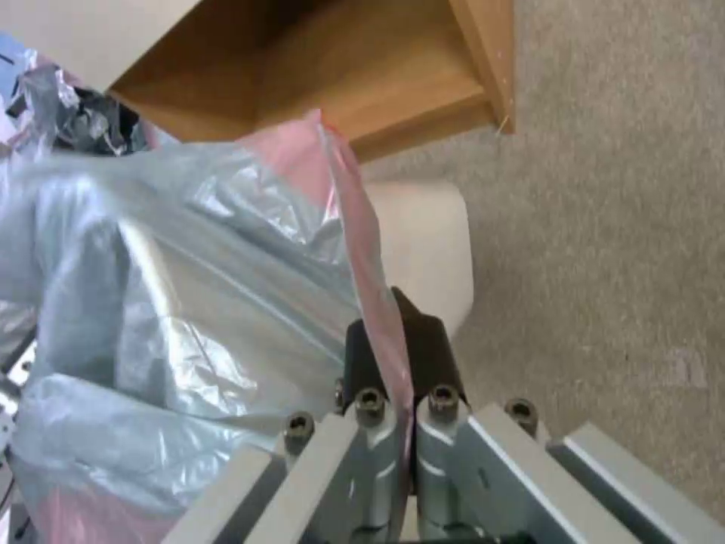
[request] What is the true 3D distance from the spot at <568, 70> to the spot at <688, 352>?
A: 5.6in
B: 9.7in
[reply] B
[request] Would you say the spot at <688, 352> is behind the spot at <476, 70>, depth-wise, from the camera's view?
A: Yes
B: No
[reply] B
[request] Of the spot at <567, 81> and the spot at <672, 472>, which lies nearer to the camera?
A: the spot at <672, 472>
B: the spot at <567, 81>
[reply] A
